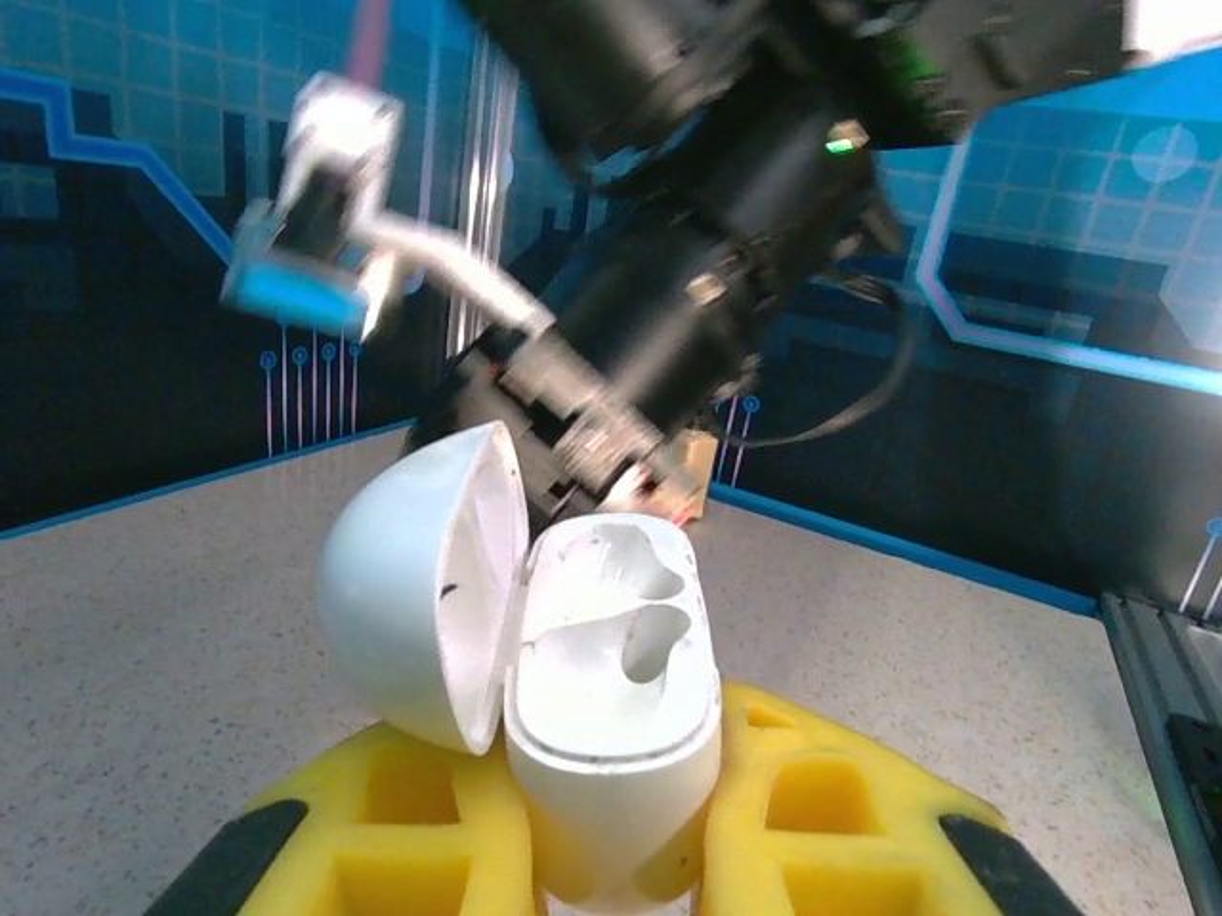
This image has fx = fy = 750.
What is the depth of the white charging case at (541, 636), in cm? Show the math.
Actual size ≈ 4.3 cm
Edge pixels: (380, 475), (705, 800)
Size in pixels = √((705 - 380)² + (800 - 475)²) = 460 px
Depth = focal length × actual size / size in pixels = 750 × 4.3 / 460 = 7.0 cm
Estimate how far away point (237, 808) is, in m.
0.32
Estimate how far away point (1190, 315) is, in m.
0.62
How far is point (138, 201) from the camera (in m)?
0.55
